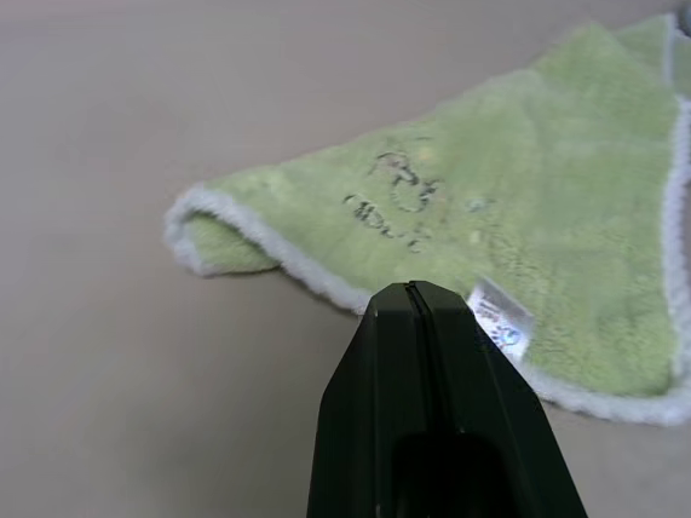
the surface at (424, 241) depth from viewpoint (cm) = 18.6
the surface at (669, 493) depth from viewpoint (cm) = 13.6
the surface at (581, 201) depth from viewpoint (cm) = 21.1
